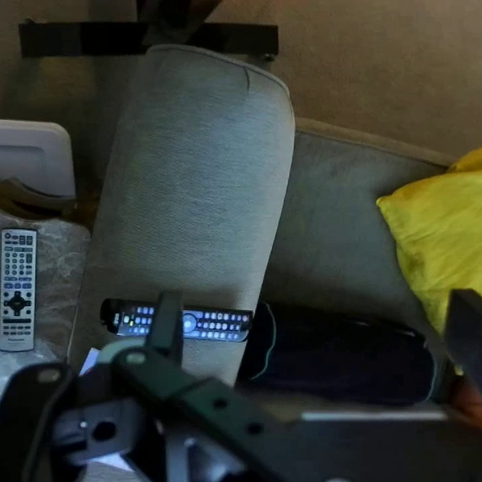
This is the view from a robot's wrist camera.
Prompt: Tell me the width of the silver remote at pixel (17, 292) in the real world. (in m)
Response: ~0.052 meters

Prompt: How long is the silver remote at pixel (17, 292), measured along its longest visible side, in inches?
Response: ~7.6 inches

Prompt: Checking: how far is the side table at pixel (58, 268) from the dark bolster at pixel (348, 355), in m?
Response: ~0.545 meters

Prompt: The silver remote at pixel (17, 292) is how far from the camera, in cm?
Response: ~76.1 centimeters

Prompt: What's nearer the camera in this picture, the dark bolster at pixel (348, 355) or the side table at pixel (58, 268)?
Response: the side table

